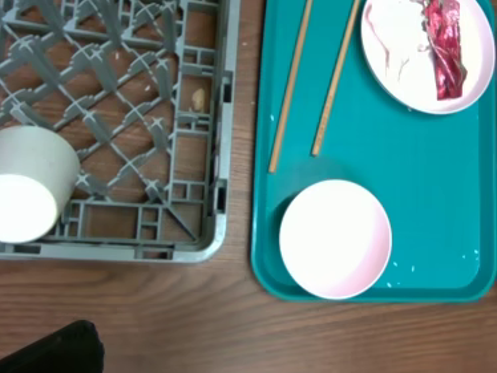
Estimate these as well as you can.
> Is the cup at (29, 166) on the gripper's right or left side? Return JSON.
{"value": "left"}
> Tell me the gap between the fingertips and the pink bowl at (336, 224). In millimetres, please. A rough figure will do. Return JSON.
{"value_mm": 370}
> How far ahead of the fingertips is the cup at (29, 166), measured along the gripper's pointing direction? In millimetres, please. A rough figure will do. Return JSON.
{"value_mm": 223}
